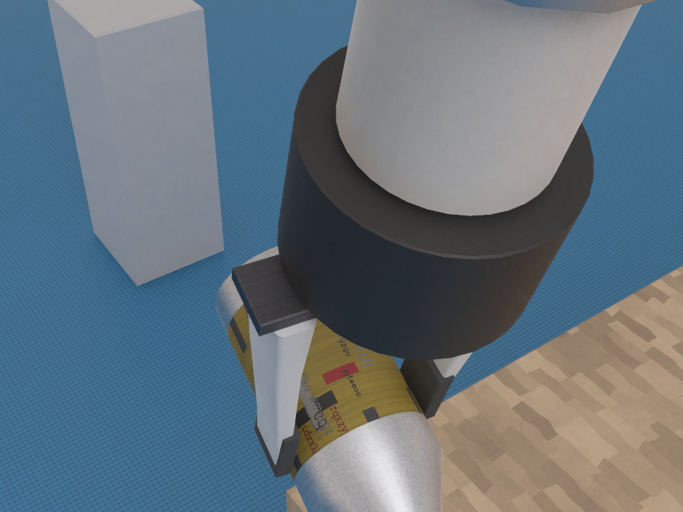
depth from camera for the point at (627, 158) 92.6 inches
how far is the point at (90, 75) from the point at (627, 158) in real life 54.2 inches
Which of the point at (90, 75) and the point at (469, 346) is at the greater distance from the camera? the point at (90, 75)
Nearer to camera: the point at (498, 137), or the point at (136, 47)? the point at (498, 137)
What's the distance from my viewpoint to the point at (337, 495)? 13.0 inches
Please tell me the depth of the point at (410, 280) as seen from the camera. 8.5 inches
